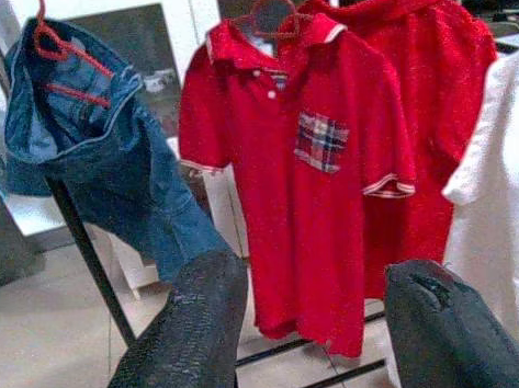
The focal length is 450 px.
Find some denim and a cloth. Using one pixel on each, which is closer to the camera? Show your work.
Denim: at (113, 157), depth ≈ 56.2 cm
Cloth: at (283, 116), depth ≈ 71.6 cm
Comparison: 56.2 < 71.6
Closer: denim
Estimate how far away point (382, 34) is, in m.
0.68
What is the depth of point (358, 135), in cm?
67.6
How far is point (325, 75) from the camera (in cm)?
65.5
